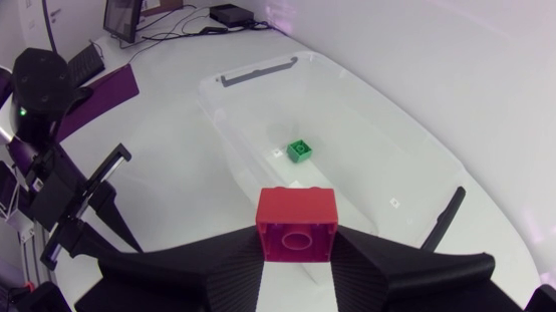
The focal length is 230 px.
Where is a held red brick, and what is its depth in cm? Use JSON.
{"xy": [296, 223], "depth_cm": 9.2}
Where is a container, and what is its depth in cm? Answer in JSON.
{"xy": [251, 74], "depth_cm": 27.3}
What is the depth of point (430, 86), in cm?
48.1
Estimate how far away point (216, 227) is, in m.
0.313
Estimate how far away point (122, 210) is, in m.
0.294
